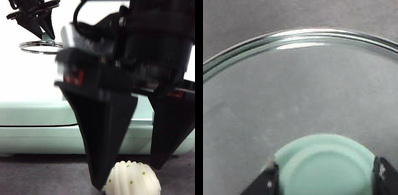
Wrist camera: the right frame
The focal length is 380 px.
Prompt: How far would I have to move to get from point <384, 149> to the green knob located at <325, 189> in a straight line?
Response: 30.1 centimeters

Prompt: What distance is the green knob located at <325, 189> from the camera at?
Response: 10.6 centimeters

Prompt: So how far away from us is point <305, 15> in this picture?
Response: 47.2 centimeters

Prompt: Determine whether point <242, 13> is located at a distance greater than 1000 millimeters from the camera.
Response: No

